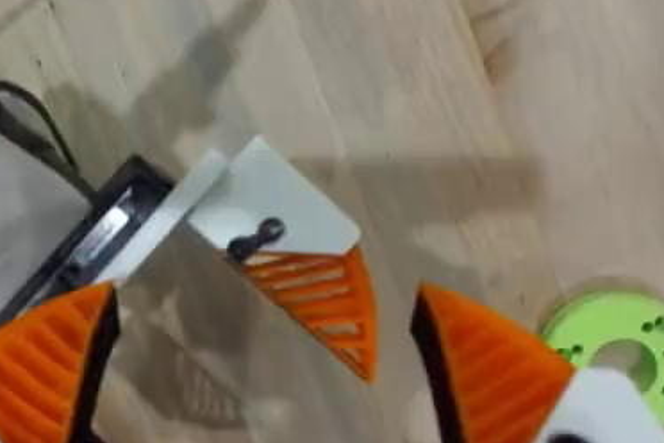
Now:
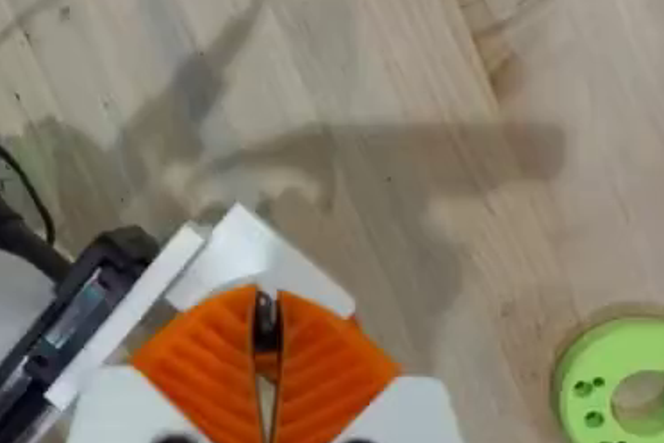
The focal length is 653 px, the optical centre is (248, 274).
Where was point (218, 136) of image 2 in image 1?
[228, 108]
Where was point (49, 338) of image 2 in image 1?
[83, 248]
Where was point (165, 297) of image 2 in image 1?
[187, 219]
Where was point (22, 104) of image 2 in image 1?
[42, 70]
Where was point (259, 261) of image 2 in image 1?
[276, 192]
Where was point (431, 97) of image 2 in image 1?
[428, 76]
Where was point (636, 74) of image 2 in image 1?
[618, 61]
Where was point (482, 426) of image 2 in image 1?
hidden
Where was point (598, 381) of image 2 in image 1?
[577, 348]
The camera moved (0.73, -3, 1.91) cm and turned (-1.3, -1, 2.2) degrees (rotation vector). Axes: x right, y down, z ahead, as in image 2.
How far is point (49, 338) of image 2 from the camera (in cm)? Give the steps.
In image 1: (83, 248)
Lens distortion: small
Corrected for the turn = (83, 248) rotated by (1.3, 1, -2.2) degrees = (94, 239)
Shift in y = 239 - 338 = -99 px
Pixels from centre = 239 - 274 = -35 px
Depth = (focal length · move down - pixels from centre · move ahead) / shift = (653 · (-3) - (-35) · 1.91) / (-99) = (-1959 - (-66.85)) / (-99) = -1892.15 / (-99) = 19.1 cm
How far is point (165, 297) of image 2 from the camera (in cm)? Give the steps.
In image 1: (187, 219)
Lens distortion: small
Corrected for the turn = (187, 219) rotated by (1.3, 1, -2.2) degrees = (196, 206)
Shift in y = 206 - 297 = -91 px
Pixels from centre = 206 - 274 = -68 px
Depth = (focal length · move down - pixels from centre · move ahead) / shift = (653 · (-3) - (-68) · 1.91) / (-91) = (-1959 - (-129.88)) / (-91) = -1829.12 / (-91) = 20.1 cm
